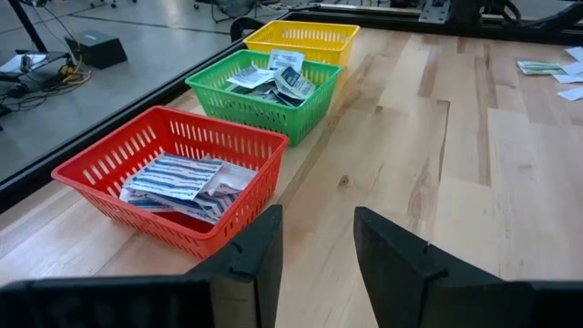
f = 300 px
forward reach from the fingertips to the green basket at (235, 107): 23.2 centimeters.
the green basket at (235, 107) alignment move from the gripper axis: Left 7.6 centimeters and up 0.5 centimeters.
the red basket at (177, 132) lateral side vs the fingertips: Left.
